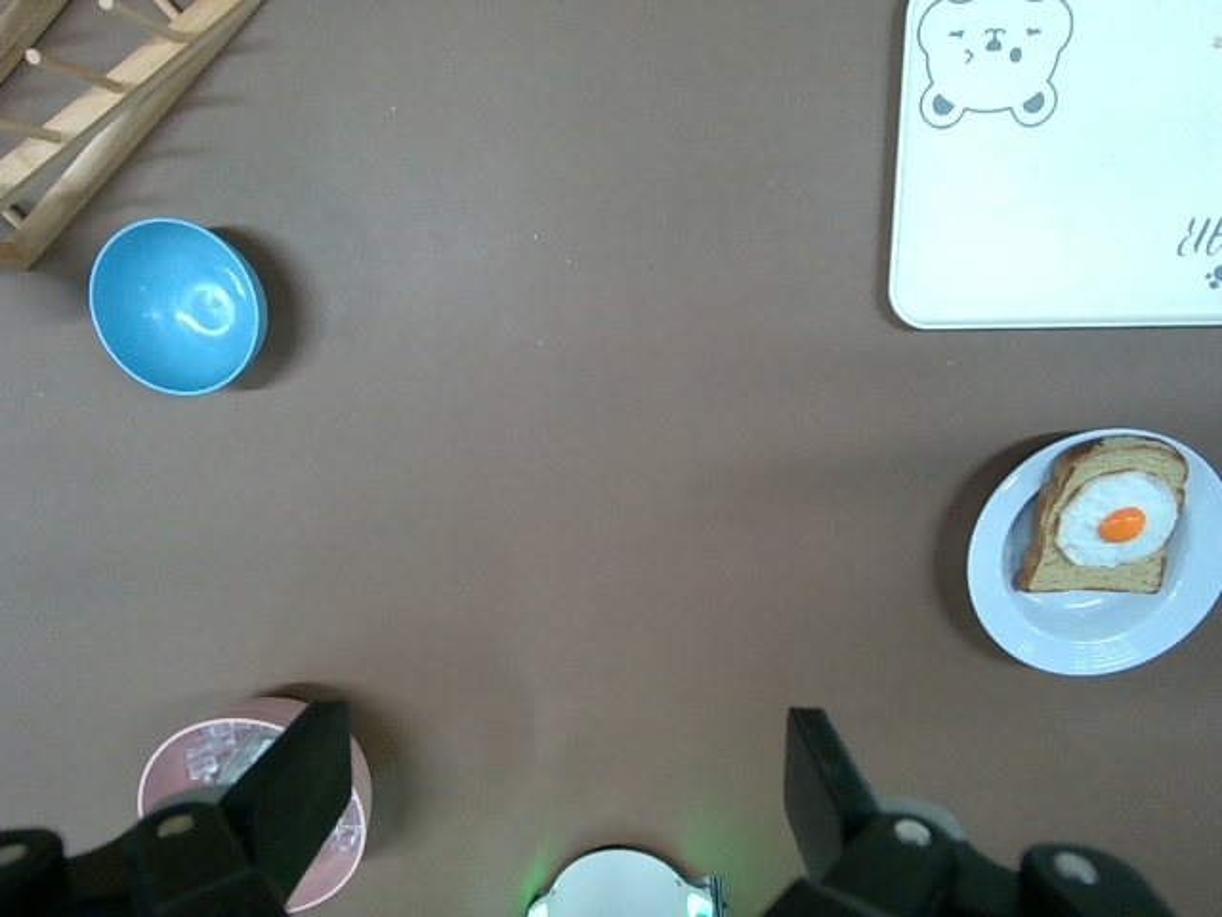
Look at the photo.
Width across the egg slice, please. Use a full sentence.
The width across the egg slice works out to 3.6 inches.
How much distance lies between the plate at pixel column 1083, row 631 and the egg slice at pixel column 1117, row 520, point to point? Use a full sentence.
Taking depth into account, the plate at pixel column 1083, row 631 and the egg slice at pixel column 1117, row 520 are 4.5 inches apart.
